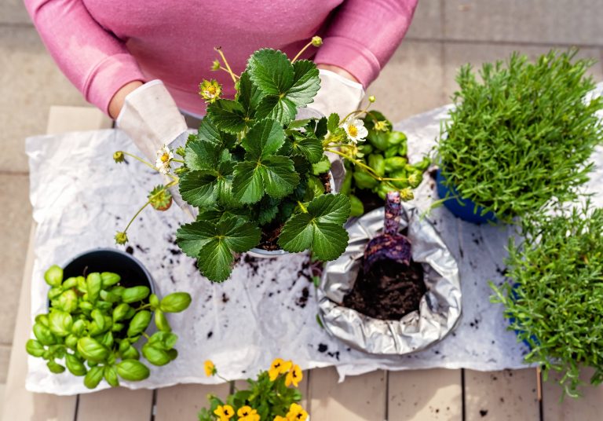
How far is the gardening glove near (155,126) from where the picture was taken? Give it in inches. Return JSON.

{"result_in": 38.8}

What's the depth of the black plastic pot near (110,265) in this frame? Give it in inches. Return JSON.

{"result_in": 44.8}

